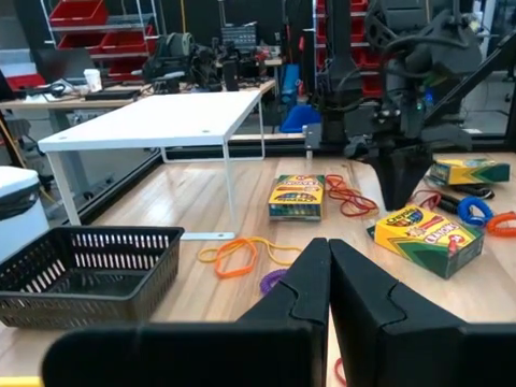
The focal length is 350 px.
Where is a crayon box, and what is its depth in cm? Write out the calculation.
Pixel: (296, 202)
Edge pixels: (270, 197), (323, 197)
Size in the image = 323 - 270 = 53 px
Physical size: about 7.4 cm
Depth = focal length * physical size / size in the image = 350 * 7.4 / 53 = 48.9 cm
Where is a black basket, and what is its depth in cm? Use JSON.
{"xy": [92, 274], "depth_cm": 38.8}
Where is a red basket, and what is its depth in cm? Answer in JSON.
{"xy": [124, 42], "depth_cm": 345.2}
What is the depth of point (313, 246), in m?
0.10
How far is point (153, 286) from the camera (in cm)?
31.4
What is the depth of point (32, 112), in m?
2.59
